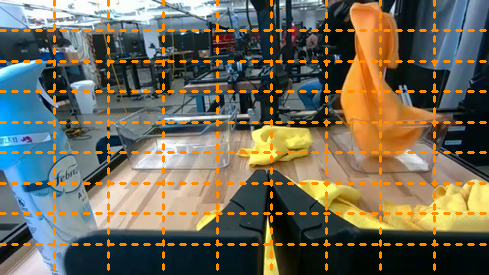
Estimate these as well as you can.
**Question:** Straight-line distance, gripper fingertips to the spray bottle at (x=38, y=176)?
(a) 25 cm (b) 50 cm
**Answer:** a

